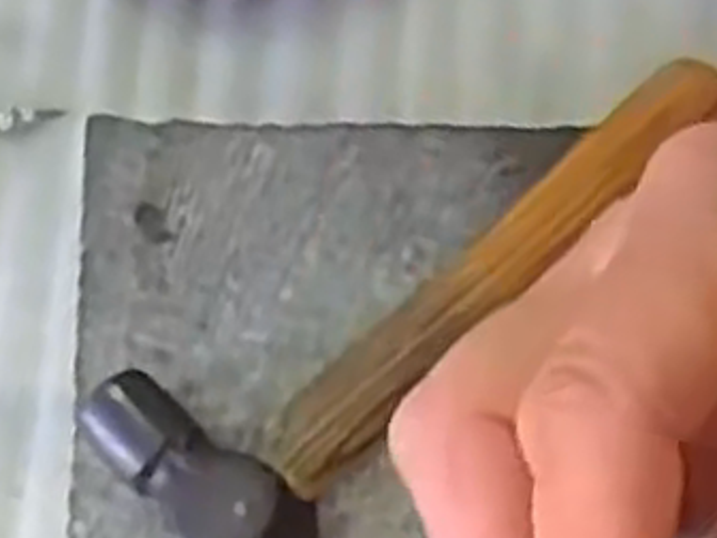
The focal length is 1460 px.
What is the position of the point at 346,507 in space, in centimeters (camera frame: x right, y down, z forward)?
(-0.2, 4.9, 29.7)

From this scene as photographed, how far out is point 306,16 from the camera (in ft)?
1.341

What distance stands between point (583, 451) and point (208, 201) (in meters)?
0.170

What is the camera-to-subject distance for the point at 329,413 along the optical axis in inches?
11.38

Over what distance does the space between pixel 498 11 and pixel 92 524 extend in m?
0.193

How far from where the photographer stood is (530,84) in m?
0.409

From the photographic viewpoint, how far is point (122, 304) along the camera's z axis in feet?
1.042

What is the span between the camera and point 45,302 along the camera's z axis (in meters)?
0.375

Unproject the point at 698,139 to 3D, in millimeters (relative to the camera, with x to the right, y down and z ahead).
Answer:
(46, -17, 195)

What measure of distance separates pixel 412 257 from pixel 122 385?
7.1 centimetres

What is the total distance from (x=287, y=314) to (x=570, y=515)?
0.491 feet

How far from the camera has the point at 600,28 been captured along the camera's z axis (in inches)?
16.14

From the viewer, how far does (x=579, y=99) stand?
1.336 ft

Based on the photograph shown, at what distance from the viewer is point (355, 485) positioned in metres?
0.298

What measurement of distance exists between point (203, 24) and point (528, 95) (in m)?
0.092

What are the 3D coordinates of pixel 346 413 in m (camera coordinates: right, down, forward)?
(-0.002, 0.028, 0.288)

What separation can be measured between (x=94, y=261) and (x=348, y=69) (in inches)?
4.54

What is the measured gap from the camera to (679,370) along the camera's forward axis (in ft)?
0.573
